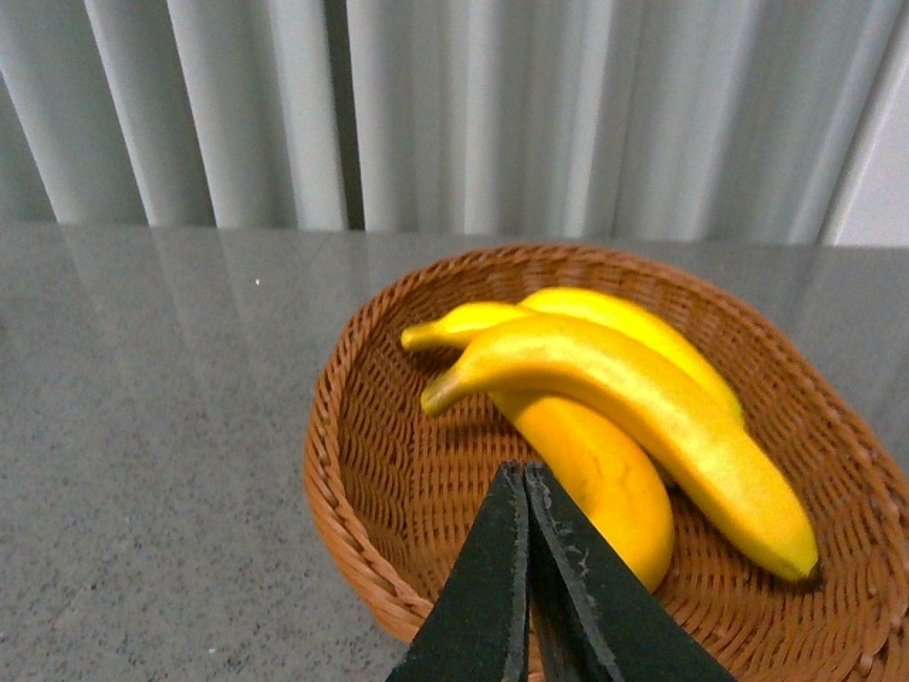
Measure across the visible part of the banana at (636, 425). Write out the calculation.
Real span ≈ 16.6 cm
Opposite edges: (468, 347), (800, 501)
Span in pixels = √((800 − 468)² + (501 − 347)²) = 366 px
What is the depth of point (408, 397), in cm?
35.4
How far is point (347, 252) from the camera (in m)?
0.590
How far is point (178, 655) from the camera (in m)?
0.233
